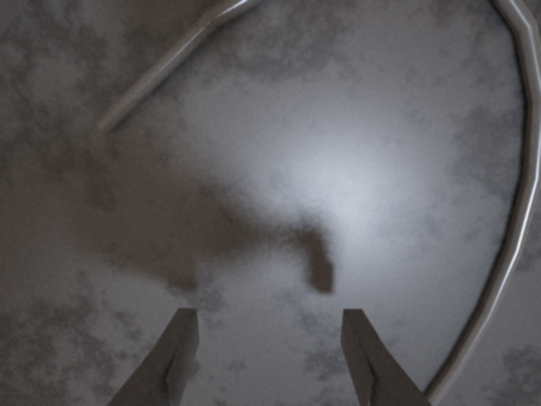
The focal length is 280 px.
- Operator question: how far should I jog the arm left/right and up/down to center on the surface at x=11, y=84, in meters?
- For a straight-on approach to the surface at x=11, y=84, shift the end effector 0.114m left and 0.100m up.
- In your own frame, how far and which ways do you need to move to touch the surface at x=311, y=216, in meters?
- My fingers reach the surface at x=311, y=216 once I move 0.020m right, 0.040m up and 0.028m forward.
- is the surface at x=368, y=277 more right than the gripper fingers
(yes/no)
- Yes
- Would a 0.05m advance of the TCP along its approach vector fall short of the surface at x=368, y=277? (yes/no)
- No
- how far ahead of the gripper tips is the surface at x=11, y=84 along its axis
Give it in meters.
- Depth-wise, along the approach, the surface at x=11, y=84 lies in front of the fingers by 0.033m.
